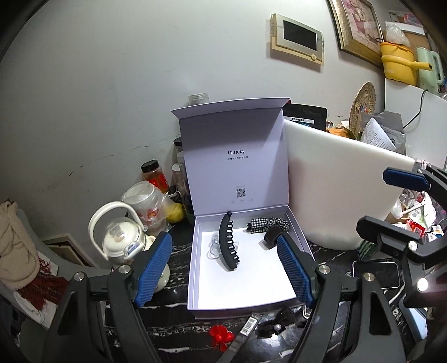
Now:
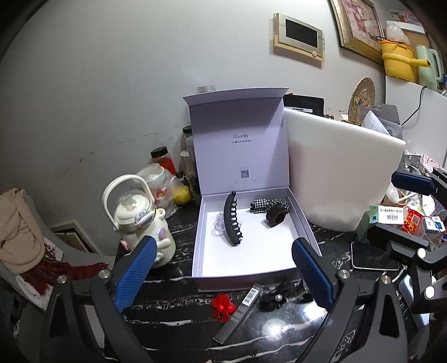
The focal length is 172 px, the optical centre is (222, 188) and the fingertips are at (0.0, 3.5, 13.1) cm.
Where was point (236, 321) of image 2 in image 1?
[235, 350]
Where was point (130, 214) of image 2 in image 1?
[118, 246]
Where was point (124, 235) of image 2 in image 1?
[115, 265]
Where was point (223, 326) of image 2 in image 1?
[222, 355]
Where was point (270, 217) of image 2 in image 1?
[268, 239]
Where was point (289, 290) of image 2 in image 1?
[289, 319]
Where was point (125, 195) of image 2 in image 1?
[113, 222]
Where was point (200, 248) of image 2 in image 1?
[195, 273]
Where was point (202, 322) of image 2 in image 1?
[201, 350]
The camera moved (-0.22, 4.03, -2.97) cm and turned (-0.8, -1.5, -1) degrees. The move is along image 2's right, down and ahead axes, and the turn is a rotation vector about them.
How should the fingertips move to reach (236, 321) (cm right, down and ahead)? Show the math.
Same point in image 1: (235, 350)
Lens distortion: too large to triangulate
Estimated depth ≈ 20.3 cm
Right of the camera ≈ 2.1 cm
Down from the camera ≈ 20.2 cm
Offset = (right, down, depth) - fingertips = (2.1, 20.2, 20.3) - (0.0, 3.5, 13.1) = (2.1, 16.7, 7.2) cm
Would closing now pinch that exact spot? no
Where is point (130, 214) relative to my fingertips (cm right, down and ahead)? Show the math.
Same point in image 1: (118, 246)
Lens distortion: too large to triangulate
Estimated depth ≈ 25.3 cm
Right of the camera ≈ -15.3 cm
Down from the camera ≈ 4.2 cm
Offset = (right, down, depth) - fingertips = (-15.3, 4.2, 25.3) - (0.0, 3.5, 13.1) = (-15.3, 0.7, 12.2) cm
Would closing now pinch that exact spot? no
